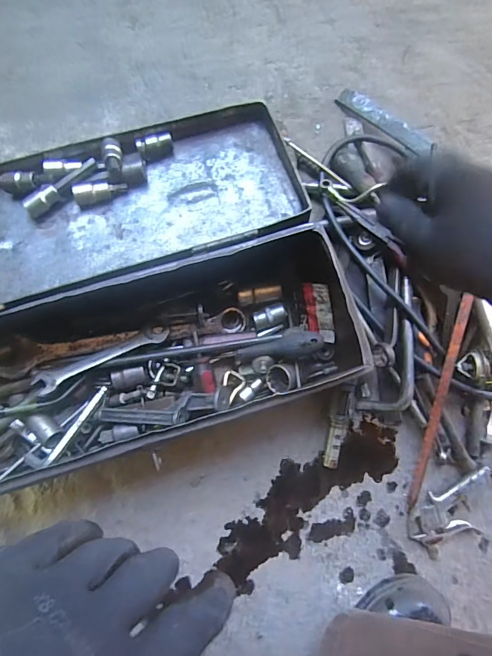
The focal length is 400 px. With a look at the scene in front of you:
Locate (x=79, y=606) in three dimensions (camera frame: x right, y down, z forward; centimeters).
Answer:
(-6.5, 10.9, 15.8)

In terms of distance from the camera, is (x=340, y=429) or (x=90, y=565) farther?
(x=340, y=429)

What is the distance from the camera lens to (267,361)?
18.59 inches

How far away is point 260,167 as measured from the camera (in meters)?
0.450

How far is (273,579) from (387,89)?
69.1 cm

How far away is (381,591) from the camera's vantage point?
0.486 m

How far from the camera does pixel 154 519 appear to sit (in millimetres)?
495

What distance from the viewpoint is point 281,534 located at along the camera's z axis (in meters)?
0.498

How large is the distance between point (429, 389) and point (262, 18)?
57.2 cm

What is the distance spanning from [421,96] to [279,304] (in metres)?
0.393

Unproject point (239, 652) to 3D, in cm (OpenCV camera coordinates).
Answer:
(-0.8, 39.0, 48.7)

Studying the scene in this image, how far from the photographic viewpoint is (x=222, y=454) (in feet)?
1.694

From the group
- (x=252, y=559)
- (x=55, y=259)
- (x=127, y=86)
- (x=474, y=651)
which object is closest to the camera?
(x=474, y=651)

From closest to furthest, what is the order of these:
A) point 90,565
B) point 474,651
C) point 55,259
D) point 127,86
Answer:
1. point 90,565
2. point 474,651
3. point 55,259
4. point 127,86

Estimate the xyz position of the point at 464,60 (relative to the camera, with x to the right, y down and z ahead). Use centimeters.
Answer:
(32.9, -40.3, 61.0)

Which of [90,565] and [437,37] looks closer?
[90,565]

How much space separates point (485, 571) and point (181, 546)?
1.267 ft

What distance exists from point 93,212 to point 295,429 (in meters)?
0.352

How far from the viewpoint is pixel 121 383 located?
470 mm

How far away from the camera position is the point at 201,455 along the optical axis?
0.515 meters

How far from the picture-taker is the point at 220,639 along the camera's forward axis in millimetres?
486

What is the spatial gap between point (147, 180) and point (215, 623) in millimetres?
409

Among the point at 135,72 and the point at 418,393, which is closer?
the point at 418,393
